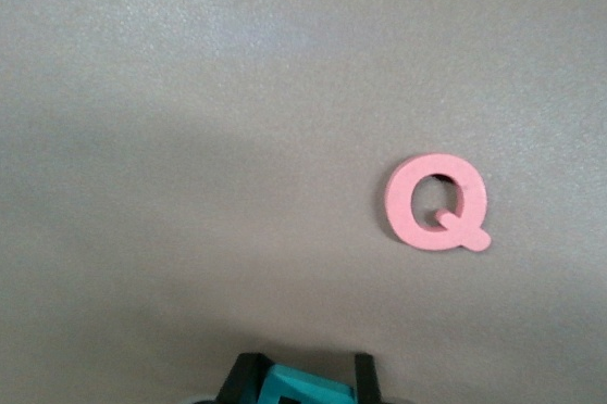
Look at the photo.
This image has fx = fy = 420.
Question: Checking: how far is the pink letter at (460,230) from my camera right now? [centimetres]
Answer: 13.9

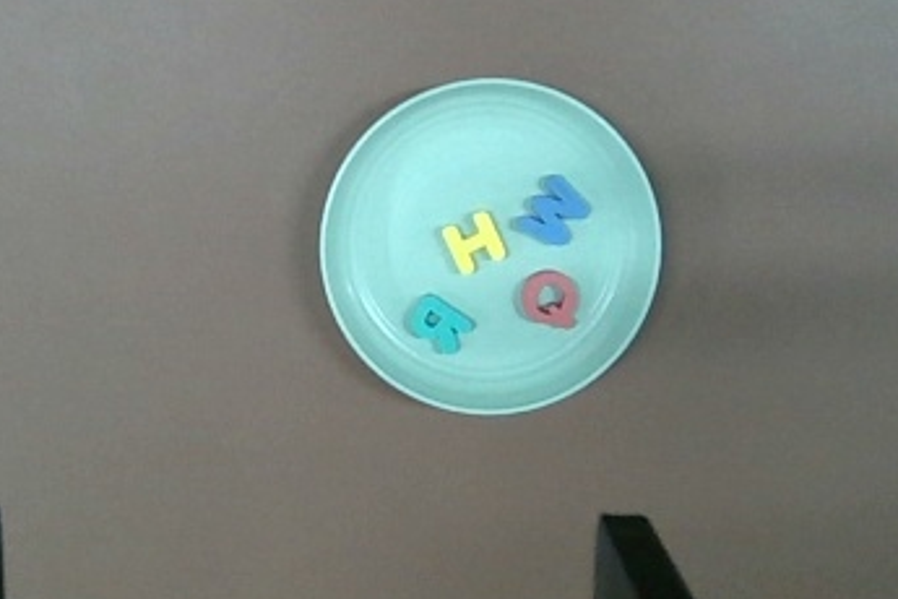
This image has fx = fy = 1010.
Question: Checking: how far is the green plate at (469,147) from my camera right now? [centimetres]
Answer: 60.6

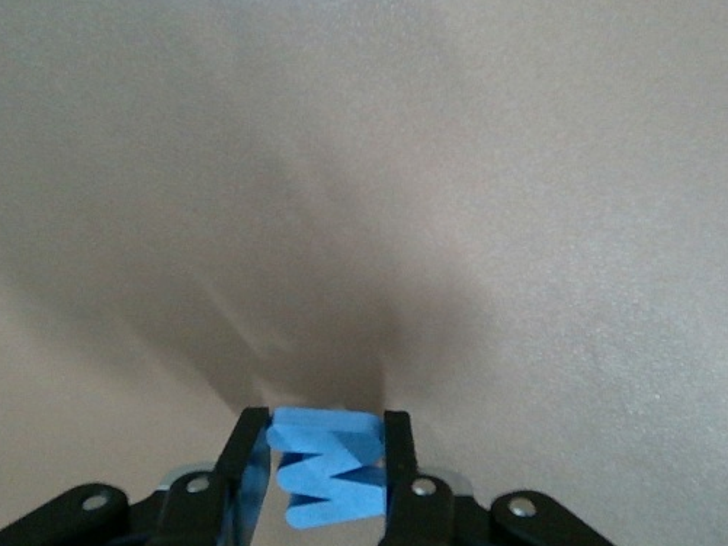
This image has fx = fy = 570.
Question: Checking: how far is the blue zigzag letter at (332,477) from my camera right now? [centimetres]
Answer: 15.7

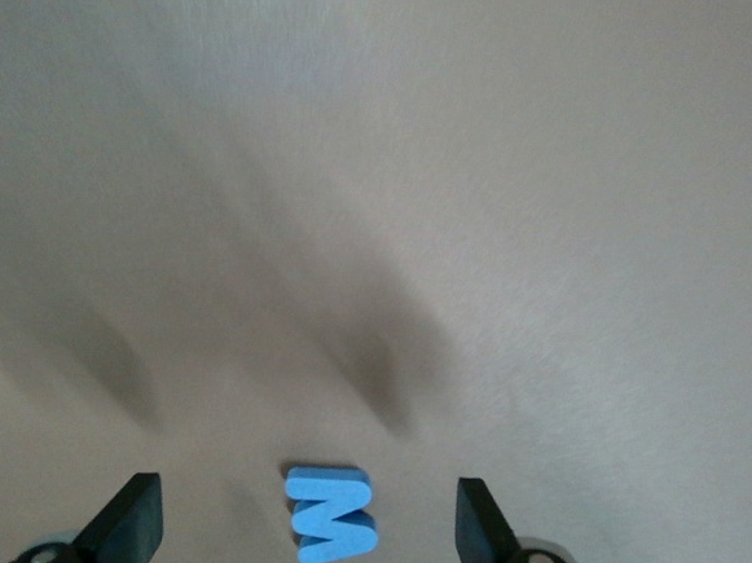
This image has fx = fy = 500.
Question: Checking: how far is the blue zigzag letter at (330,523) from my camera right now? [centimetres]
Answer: 18.6

